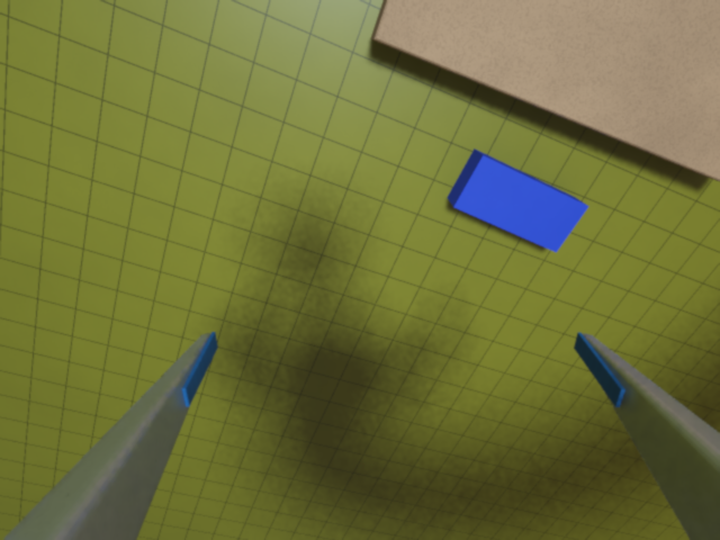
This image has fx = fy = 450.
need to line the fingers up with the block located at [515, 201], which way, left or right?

Right

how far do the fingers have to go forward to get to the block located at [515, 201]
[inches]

5.8in

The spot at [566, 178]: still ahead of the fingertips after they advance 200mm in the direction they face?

No

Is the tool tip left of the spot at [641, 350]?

Yes

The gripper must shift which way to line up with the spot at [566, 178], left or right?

Right

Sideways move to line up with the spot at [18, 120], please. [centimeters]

Left by 19.9cm

